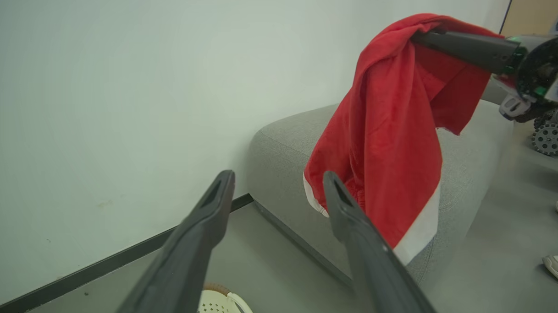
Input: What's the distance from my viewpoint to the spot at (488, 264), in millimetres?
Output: 632 mm
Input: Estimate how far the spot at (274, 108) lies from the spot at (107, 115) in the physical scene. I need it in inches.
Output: 18.3 in
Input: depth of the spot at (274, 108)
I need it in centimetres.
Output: 76.3 cm
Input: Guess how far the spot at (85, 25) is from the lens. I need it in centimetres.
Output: 39.5 cm
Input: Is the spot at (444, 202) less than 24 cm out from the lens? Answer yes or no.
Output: no
